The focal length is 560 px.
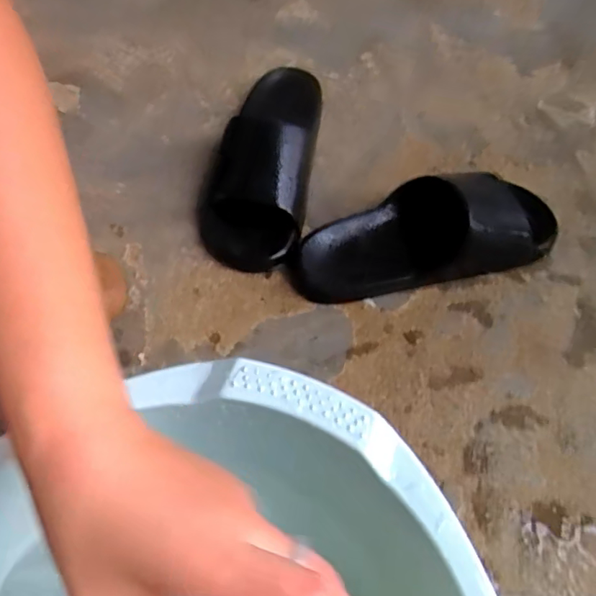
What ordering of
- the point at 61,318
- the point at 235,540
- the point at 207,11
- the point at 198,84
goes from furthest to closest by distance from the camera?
the point at 207,11
the point at 198,84
the point at 61,318
the point at 235,540

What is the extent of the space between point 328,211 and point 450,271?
13.7 cm

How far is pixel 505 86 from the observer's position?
2.231ft

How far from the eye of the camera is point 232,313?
20.99 inches

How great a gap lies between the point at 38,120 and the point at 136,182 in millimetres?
337

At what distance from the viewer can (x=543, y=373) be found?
0.510 metres

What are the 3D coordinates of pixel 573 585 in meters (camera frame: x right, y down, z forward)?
(0.212, 0.221, 0.429)

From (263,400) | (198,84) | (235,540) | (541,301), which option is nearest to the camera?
(235,540)

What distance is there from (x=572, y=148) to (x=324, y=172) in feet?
0.935

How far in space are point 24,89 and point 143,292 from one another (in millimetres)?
300

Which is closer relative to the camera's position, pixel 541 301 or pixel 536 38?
pixel 541 301

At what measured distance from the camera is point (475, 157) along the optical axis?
0.610 meters

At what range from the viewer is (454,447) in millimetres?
478

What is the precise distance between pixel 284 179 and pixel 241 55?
9.48 inches

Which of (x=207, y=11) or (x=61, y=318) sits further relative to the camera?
(x=207, y=11)

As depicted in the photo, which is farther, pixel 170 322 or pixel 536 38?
pixel 536 38

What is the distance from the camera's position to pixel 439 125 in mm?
650

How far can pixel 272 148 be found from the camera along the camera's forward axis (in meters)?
0.532

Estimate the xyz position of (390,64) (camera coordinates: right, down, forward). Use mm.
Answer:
(118, -298, 712)

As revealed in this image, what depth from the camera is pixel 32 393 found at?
22.4cm

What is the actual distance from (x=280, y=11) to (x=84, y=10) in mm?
254

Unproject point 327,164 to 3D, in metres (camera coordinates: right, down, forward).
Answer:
(0.033, -0.149, 0.623)

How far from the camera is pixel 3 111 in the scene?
244 millimetres
